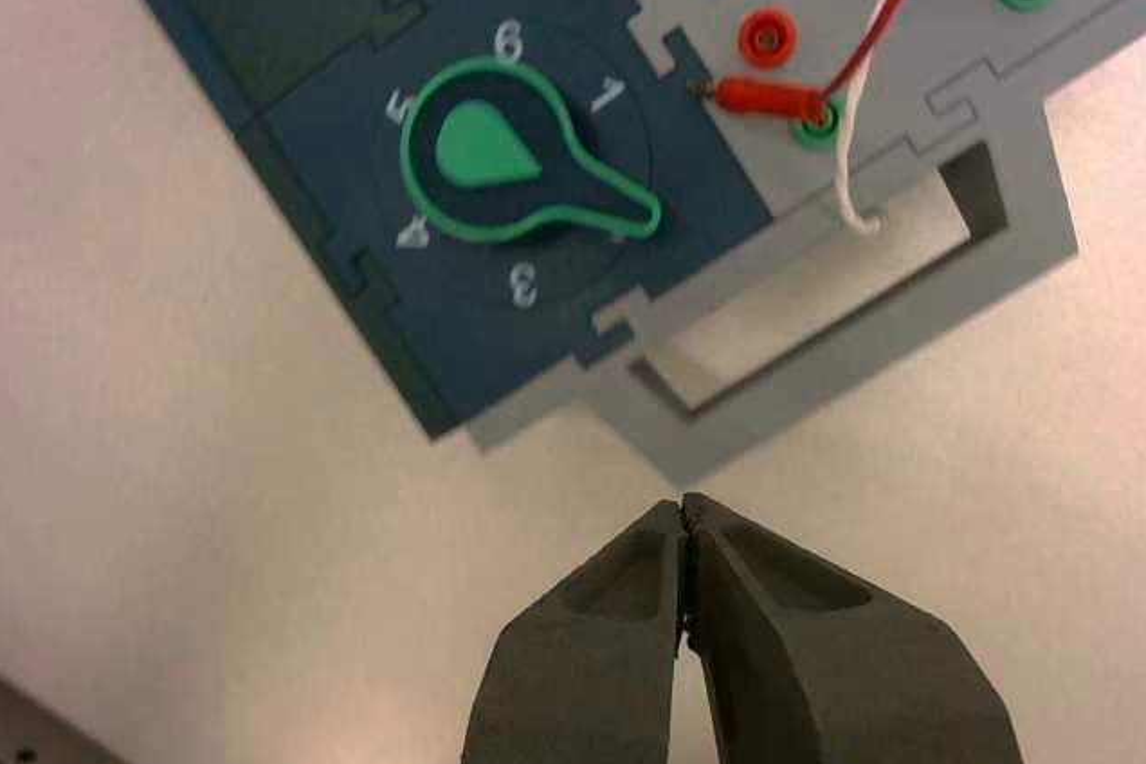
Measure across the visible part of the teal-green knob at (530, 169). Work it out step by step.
Real span ≈ 3.7 cm
Edge pixels: (528, 68), (532, 230)
Span in pixels = √((532 - 528)² + (230 - 68)²) = 162 px
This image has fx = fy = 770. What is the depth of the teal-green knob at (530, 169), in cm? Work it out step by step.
Distance from the camera = focal length · real span / span in pixels = 770 · 3.7 / 162 = 17.6 cm
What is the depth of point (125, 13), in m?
0.290
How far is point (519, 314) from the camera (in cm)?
20.1
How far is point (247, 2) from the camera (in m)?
0.199
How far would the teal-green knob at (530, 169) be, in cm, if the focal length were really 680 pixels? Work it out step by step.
Distance from the camera = focal length · real span / span in pixels = 680 · 3.7 / 162 = 15.5 cm
